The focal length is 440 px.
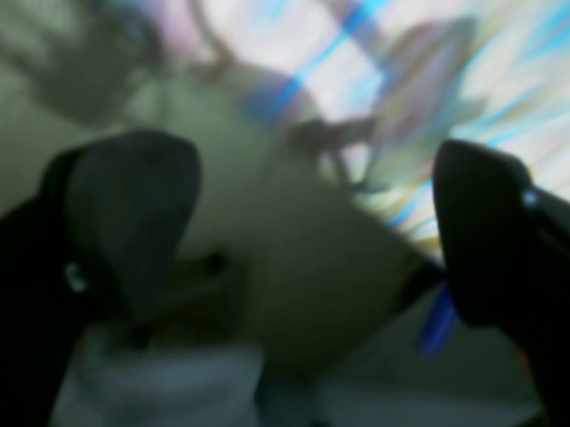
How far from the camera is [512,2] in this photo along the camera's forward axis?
0.464 ft

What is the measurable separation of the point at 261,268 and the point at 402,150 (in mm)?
1225

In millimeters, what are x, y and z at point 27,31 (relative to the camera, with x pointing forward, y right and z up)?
(781, -457, 324)

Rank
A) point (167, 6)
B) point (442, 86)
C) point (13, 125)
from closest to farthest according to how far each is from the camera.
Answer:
point (167, 6) < point (442, 86) < point (13, 125)

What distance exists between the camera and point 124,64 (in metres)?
0.88

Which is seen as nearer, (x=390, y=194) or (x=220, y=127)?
(x=390, y=194)

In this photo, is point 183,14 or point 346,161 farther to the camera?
point 346,161

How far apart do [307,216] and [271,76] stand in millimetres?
1149

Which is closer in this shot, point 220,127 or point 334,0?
point 334,0

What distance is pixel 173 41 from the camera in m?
0.12

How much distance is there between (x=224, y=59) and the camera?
4.98 inches

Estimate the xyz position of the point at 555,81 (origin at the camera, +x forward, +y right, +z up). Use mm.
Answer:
(170, 107, 52)

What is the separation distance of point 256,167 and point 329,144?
96.7 centimetres

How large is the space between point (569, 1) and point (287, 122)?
0.11m

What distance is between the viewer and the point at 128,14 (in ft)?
0.36

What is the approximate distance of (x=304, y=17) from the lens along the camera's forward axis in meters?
0.12

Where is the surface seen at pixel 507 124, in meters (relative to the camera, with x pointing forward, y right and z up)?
(0.178, 0.091, 0.037)

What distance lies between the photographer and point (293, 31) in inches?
4.97

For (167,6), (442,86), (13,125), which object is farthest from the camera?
(13,125)

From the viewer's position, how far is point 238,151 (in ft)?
3.52

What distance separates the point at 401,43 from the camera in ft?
0.46

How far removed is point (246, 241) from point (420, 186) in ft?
3.65

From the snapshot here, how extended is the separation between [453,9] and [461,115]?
4.3 cm
